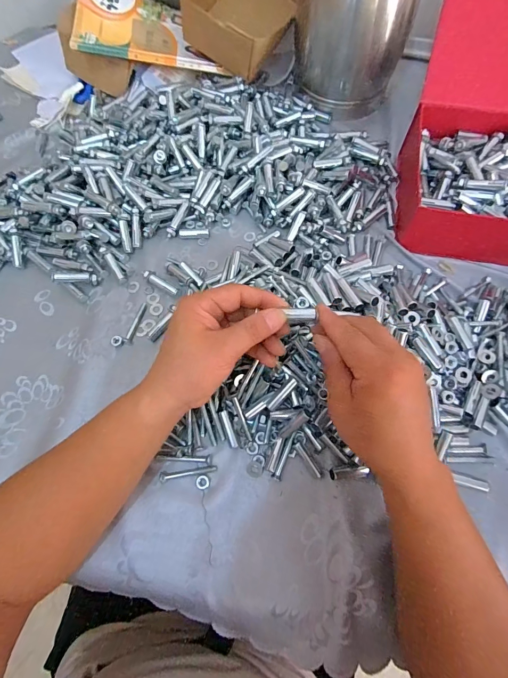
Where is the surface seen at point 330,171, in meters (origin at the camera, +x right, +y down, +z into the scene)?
(0.106, -0.233, 0.481)

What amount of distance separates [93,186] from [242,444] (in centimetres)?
38.4

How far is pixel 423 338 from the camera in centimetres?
36.8

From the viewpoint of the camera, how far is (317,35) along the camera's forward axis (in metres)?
0.48

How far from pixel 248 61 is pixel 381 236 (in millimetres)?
335

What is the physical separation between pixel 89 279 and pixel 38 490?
25.7 cm

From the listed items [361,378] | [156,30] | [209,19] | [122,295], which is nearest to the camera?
[361,378]

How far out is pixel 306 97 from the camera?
0.54 m

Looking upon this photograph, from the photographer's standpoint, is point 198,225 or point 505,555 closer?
point 505,555

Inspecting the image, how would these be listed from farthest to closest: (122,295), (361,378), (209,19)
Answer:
(209,19), (122,295), (361,378)

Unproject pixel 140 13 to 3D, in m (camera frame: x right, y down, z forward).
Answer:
(-0.186, -0.534, 0.566)

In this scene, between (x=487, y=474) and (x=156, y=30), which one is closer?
(x=487, y=474)

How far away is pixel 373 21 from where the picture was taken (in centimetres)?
46.0

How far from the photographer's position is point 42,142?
54.3 cm

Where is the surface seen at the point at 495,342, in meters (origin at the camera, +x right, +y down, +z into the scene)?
(0.271, 0.004, 0.387)

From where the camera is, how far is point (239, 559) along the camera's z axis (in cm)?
32.4

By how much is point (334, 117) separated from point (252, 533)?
0.60 metres

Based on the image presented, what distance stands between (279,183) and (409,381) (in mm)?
313

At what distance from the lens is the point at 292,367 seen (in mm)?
348

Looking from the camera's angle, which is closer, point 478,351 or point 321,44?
point 478,351

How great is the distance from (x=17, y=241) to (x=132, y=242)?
14.6 cm

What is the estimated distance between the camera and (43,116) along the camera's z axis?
0.56m

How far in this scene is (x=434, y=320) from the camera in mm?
383
